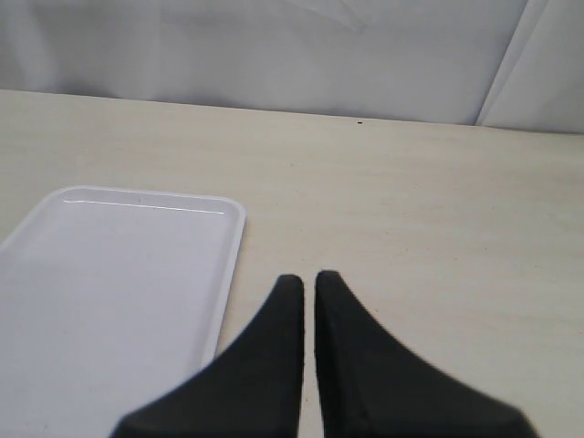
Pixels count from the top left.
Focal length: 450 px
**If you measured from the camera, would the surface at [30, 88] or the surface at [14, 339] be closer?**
The surface at [14, 339] is the nearer one.

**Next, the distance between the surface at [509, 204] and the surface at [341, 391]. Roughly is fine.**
approx 20 inches

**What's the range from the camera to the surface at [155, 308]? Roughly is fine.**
Somewhere near 14 inches.

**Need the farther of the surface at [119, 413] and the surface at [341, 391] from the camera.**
The surface at [119, 413] is further.

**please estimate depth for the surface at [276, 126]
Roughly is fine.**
It's about 25 inches away.

